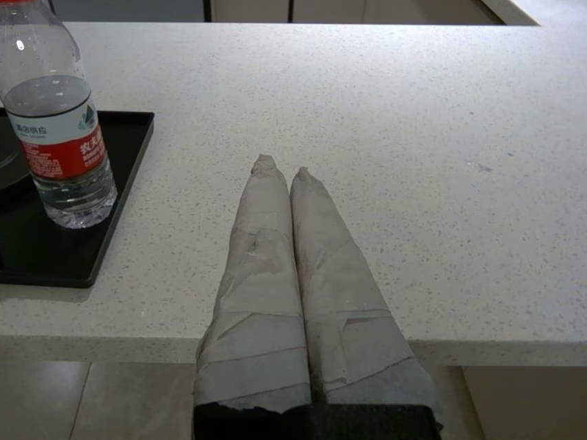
Distance of pixel (102,411) from the lens? (in cm) Tell me briefly.
Answer:
Somewhere near 104.1 cm.
Please tell me the depth of the bottle as seen from the camera. (in cm) Tell me briefly. Not visible? Then just say "skip".
Answer:
The bottle sits about 31.5 cm away.
How far do you reckon pixel (320,81) is from pixel (143,4)? (in cm) Tell me briefly.
Answer:
About 150.5 cm, straight-line.
